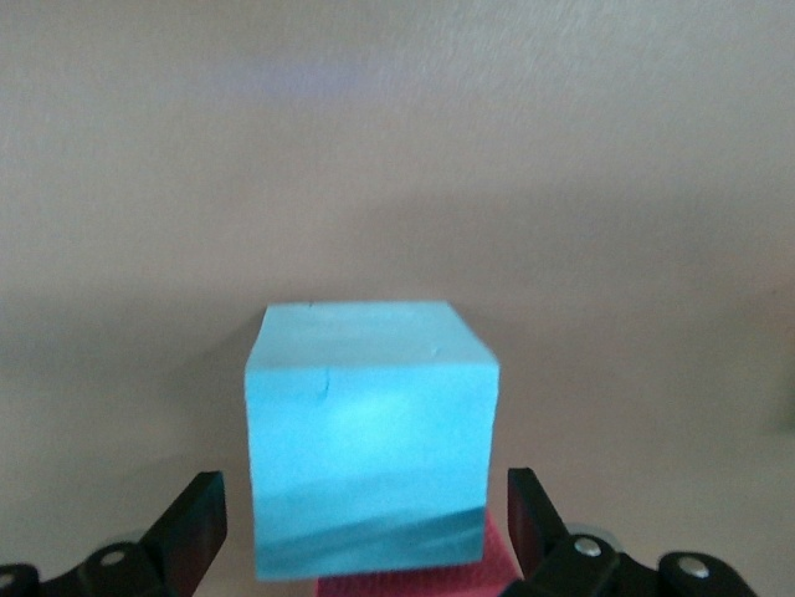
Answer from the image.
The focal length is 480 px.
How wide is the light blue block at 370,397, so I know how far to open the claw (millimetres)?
60 mm
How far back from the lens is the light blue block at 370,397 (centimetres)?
11.7 cm
